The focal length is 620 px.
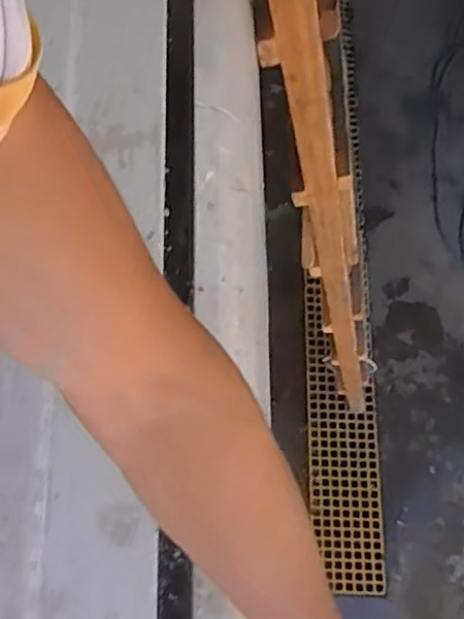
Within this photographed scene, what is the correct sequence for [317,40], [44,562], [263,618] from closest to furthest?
1. [263,618]
2. [44,562]
3. [317,40]

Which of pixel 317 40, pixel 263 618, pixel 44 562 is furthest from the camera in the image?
pixel 317 40

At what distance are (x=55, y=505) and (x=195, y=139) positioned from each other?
1.226 ft

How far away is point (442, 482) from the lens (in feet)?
7.748

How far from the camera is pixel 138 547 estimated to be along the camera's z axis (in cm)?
49.7

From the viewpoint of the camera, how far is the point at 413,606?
7.362 ft

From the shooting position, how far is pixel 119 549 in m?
0.492

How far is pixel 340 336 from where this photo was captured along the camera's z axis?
165.0 centimetres

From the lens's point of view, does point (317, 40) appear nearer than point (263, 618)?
No

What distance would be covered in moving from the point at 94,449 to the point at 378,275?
7.162 ft

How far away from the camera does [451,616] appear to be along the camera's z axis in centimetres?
221.3

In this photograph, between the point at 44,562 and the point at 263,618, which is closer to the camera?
the point at 263,618

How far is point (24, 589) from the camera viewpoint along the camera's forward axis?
46.1 centimetres

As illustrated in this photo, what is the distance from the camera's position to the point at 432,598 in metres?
2.236

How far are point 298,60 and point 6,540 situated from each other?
68.0 centimetres

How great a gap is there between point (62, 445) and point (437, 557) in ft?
6.971

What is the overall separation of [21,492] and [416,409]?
213.2 cm

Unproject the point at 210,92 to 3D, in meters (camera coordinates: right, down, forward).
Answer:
(-0.024, -0.219, 0.651)

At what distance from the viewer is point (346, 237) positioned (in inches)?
51.71

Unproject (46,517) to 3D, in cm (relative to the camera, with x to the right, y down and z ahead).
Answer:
(-15.2, 17.1, 48.5)

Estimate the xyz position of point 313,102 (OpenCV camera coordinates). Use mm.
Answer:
(110, -285, 907)

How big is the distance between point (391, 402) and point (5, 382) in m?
2.088
